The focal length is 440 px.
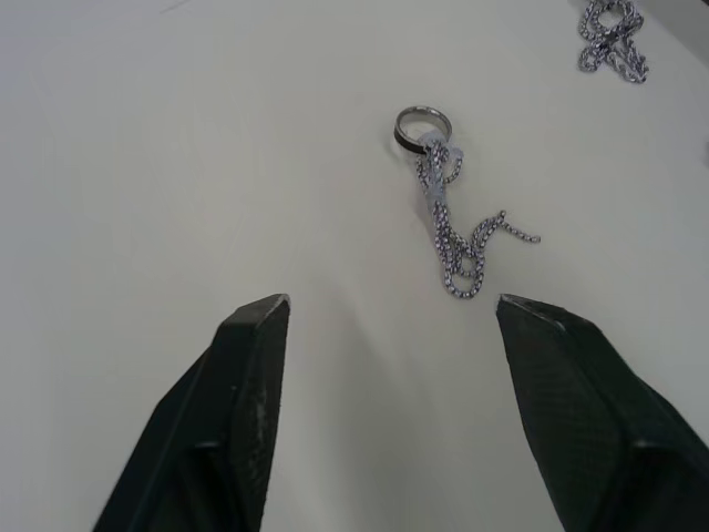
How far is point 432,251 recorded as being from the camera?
0.160 metres

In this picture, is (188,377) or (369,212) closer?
(188,377)

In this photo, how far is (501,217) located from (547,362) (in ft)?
0.300

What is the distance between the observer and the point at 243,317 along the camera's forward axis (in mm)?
78

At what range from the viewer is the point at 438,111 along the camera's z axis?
0.174 m

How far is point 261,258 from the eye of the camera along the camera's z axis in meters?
0.168

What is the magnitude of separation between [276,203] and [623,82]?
0.480ft

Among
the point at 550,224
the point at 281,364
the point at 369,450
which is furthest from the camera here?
the point at 550,224

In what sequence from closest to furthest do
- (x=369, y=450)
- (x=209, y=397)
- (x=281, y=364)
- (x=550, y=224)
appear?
(x=209, y=397) → (x=281, y=364) → (x=369, y=450) → (x=550, y=224)

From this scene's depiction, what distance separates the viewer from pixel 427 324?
0.150 metres

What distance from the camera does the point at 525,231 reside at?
157 mm

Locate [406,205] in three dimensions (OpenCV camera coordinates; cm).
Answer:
(1.9, -2.3, 16.8)

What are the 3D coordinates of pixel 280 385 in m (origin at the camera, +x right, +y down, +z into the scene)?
(-0.014, 0.023, 0.084)

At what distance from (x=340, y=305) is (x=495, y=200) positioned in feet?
0.228

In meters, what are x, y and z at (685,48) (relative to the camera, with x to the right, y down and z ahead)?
(0.132, -0.087, 0.173)

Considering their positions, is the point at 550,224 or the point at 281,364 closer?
the point at 281,364

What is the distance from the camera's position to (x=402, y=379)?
14.4 cm

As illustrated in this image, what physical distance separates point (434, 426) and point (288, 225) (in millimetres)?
90

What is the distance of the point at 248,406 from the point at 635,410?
54 mm

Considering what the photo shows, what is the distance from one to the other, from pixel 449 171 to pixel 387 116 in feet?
0.123

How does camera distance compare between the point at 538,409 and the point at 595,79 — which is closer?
the point at 538,409

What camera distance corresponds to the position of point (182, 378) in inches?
2.61

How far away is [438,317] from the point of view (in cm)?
15.1
